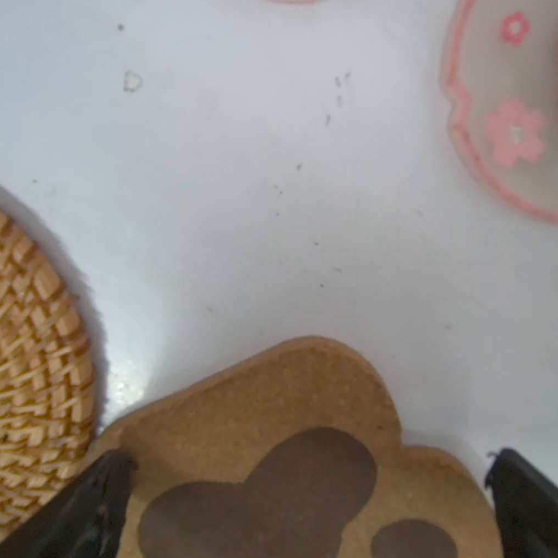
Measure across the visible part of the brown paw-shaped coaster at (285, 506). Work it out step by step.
Real size ≈ 8.9 cm
Edge pixels: (135, 473), (467, 473)
Apparent size = 467 − 135 = 332 px
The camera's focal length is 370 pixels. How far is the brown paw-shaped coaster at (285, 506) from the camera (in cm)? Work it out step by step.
Distance = focal length × real size ÷ apparent size = 370 × 8.9 ÷ 332 = 9.9 cm
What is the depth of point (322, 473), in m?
0.099
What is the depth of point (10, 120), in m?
0.087
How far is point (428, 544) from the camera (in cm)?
10.3
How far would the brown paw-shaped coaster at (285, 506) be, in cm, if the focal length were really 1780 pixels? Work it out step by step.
Distance = focal length × real size ÷ apparent size = 1780 × 8.9 ÷ 332 = 47.7 cm
